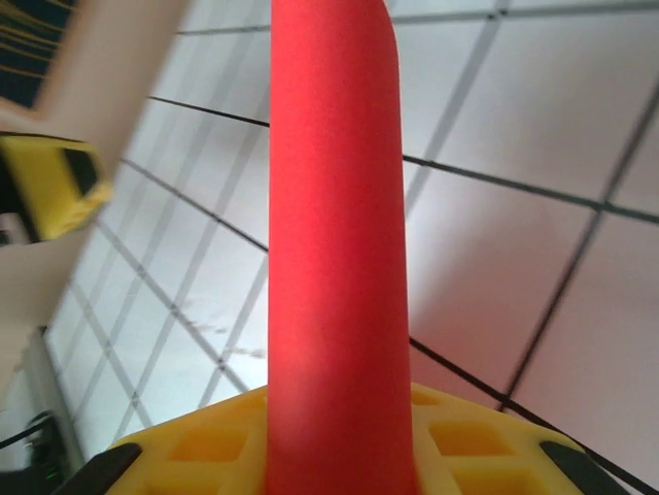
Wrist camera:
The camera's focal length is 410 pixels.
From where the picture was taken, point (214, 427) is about 7.0 centimeters away.
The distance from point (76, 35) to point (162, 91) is 14.5 centimeters.
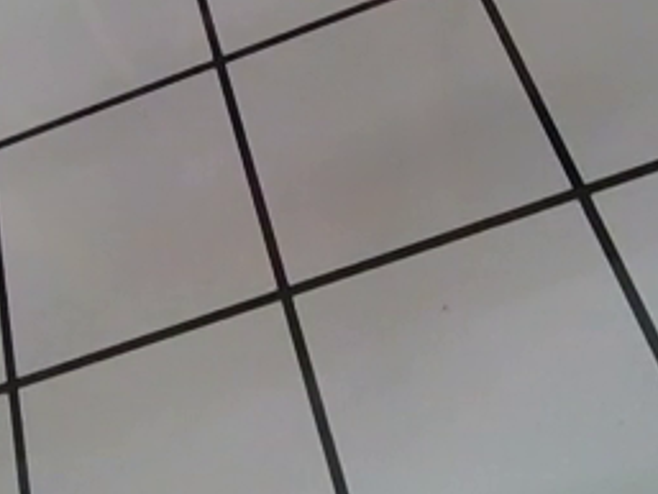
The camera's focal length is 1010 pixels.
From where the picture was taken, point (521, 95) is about 35.0 centimeters away.
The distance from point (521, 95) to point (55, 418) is 19.1 centimeters.
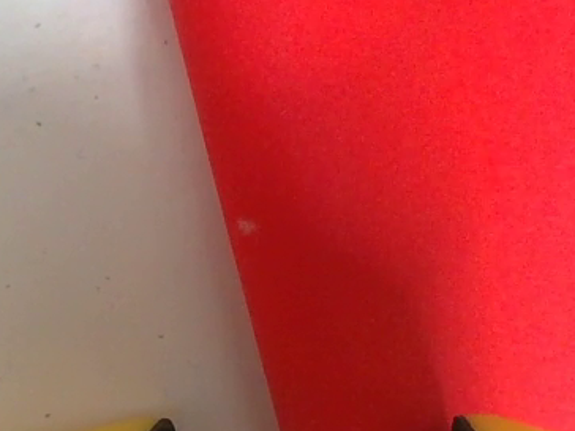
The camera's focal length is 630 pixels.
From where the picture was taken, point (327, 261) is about 9.0 centimeters away.
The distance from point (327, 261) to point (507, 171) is 3.6 centimeters.
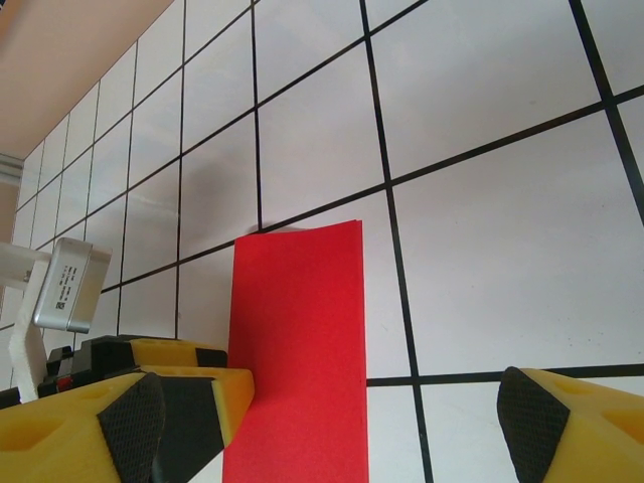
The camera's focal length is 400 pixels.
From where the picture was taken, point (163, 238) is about 35.1 centimeters away.
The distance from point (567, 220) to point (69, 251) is 21.9 centimeters.
